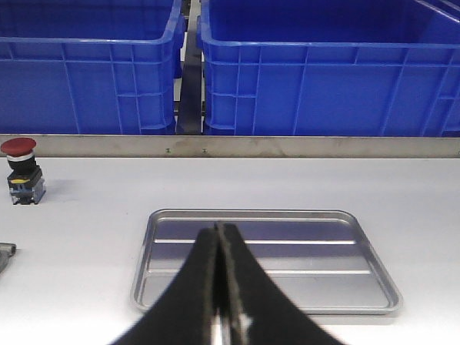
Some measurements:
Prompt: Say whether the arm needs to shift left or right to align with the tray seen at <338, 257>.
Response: The side of the gripper that the tray seen at <338, 257> is on is the right.

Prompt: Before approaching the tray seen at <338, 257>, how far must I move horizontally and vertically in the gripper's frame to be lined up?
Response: The sideways and vertical offset from the gripper's axis to the tray seen at <338, 257> is 4.9in right and 6.5in down.

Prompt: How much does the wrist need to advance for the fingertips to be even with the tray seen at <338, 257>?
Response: Along the tool axis, the tray seen at <338, 257> sits beyond the tool tip by 9.0in.

